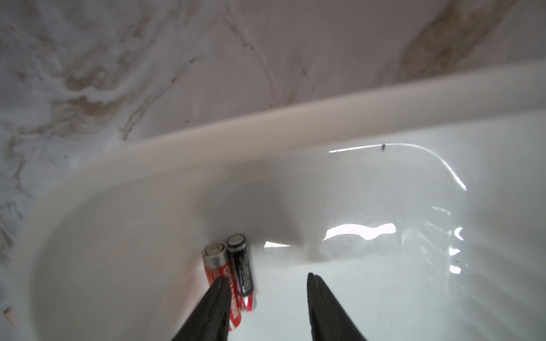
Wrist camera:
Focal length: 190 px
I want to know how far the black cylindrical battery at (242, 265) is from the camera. 10.4 cm
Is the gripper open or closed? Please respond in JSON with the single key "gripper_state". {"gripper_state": "open"}
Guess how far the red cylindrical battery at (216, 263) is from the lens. 10.2 cm
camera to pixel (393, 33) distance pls 8.0 cm
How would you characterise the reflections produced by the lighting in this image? The lighting produces bright, white reflections on the glossy interior of the container.
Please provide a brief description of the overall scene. A glossy white container with rounded corners rests on a marbled surface with brown and grey veining. Two cylindrical batteries, one mainly red and one mainly black, lie side by side inside it. Two dark fingertips extend into view from the bottom edge of the photo.
